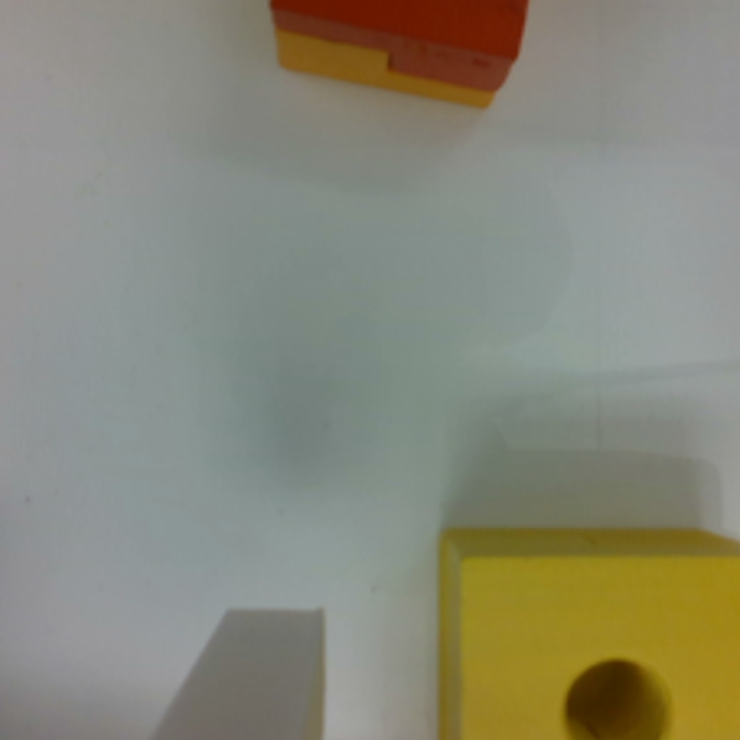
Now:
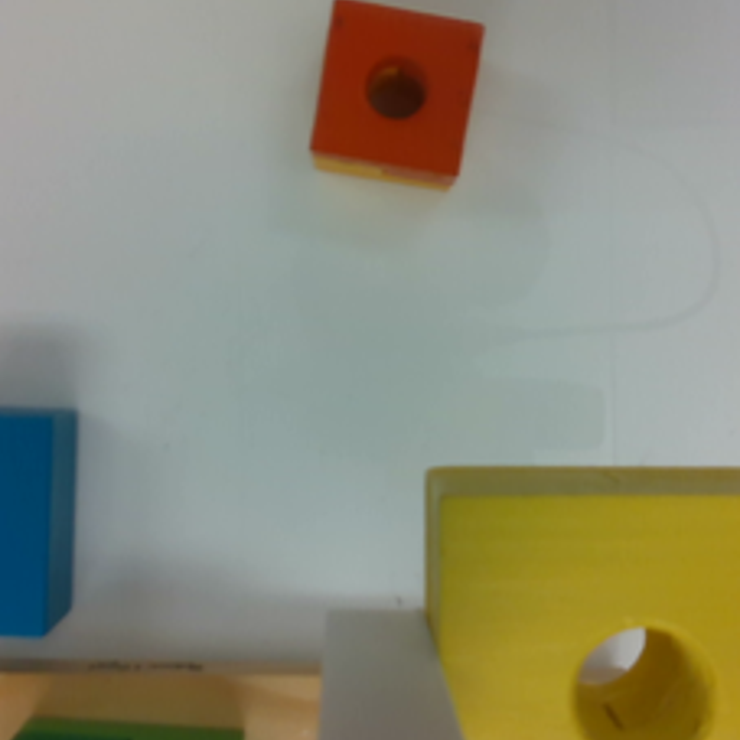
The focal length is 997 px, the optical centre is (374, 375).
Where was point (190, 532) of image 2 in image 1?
[63, 638]
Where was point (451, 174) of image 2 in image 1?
[505, 58]
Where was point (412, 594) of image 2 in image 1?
out of view
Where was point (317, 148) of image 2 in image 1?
[285, 7]
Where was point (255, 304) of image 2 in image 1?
[180, 276]
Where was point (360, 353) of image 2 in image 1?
[343, 357]
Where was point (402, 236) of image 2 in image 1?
[413, 176]
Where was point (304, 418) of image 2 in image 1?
[253, 458]
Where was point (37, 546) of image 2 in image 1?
out of view
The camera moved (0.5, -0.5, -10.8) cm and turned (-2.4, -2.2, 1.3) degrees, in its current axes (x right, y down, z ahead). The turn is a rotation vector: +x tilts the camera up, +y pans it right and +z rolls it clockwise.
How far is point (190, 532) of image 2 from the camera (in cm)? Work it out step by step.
In image 1: (63, 638)
Lens distortion: small
Without the rotation = (63, 638) rotated by (2.4, 2.2, -1.3) degrees = (113, 598)
Parallax in x = 113 − 190 = -77 px
Pixels from centre = 113 − 374 = -261 px
Depth = (focal length × move right − pixels from centre × move ahead) / parallax = (997 × 0.5 − (-261) × (-10.8)) / (-77) = (498.5 − 2818.8) / (-77) = -2320.3 / (-77) = 30.1 cm
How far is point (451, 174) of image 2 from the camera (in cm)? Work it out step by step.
In image 1: (505, 58)
Lens distortion: small
Without the rotation = (505, 58) rotated by (2.4, 2.2, -1.3) degrees = (538, 6)
Parallax in y = 6 − 174 = -168 px
Pixels from centre = 6 − 375 = -369 px
Depth = (focal length × move down − pixels from centre × move ahead) / parallax = (997 × (-0.5) − (-369) × (-10.8)) / (-168) = (-498.5 − 3985.2) / (-168) = -4483.7 / (-168) = 26.7 cm
